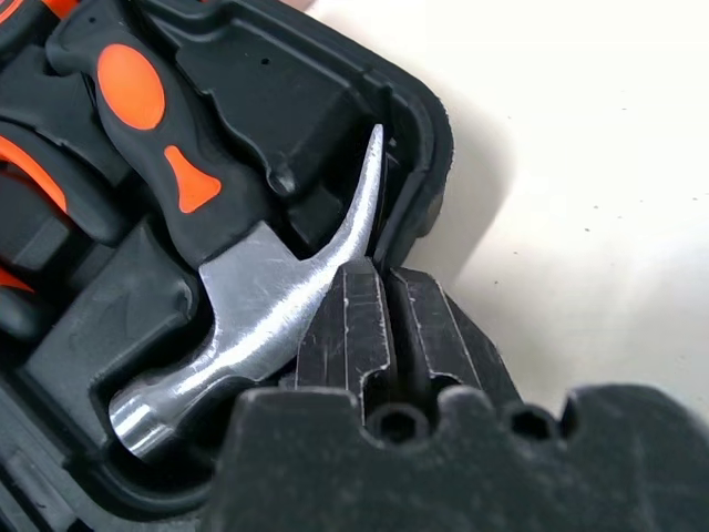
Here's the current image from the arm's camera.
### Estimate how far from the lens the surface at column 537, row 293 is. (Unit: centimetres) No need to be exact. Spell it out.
Eleven centimetres.

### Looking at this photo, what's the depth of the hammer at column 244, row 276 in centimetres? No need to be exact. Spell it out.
Ten centimetres.

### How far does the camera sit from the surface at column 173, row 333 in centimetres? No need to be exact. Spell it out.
Eleven centimetres.

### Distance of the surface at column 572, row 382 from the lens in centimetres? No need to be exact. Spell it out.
Eleven centimetres.

